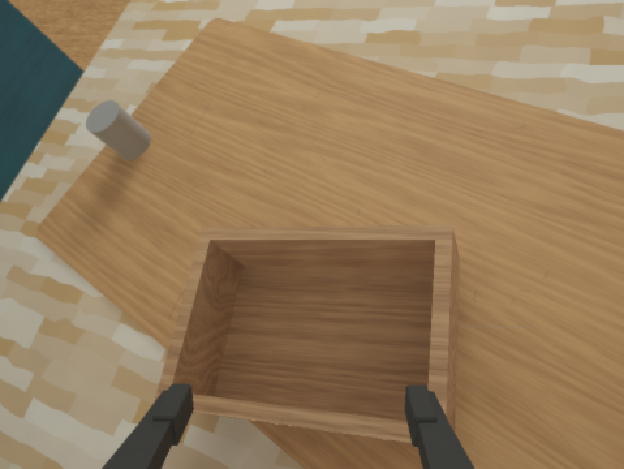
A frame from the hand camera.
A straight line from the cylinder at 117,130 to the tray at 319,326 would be 19.6 cm long.
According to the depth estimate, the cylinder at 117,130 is 31.9 cm from the camera.
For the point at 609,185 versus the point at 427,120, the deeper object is the point at 427,120.
